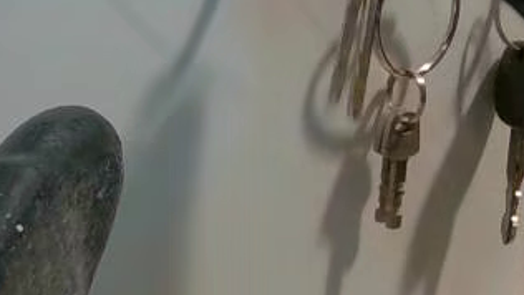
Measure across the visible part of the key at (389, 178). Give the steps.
True span ≈ 3.9 cm
Endpoints: (381, 223), (403, 112)
Apparent span = sqrt((403 - 381)^2 + (223 - 112)^2) = 113 px
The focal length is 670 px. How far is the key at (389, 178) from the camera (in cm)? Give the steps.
Distance = focal length * true span / apparent span = 670 * 3.9 / 113 = 23.1 cm
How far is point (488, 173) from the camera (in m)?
0.275
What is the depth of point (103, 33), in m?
0.163
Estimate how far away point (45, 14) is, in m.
0.154
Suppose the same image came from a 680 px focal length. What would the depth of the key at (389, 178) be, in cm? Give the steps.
Distance = focal length * true span / apparent span = 680 * 3.9 / 113 = 23.5 cm
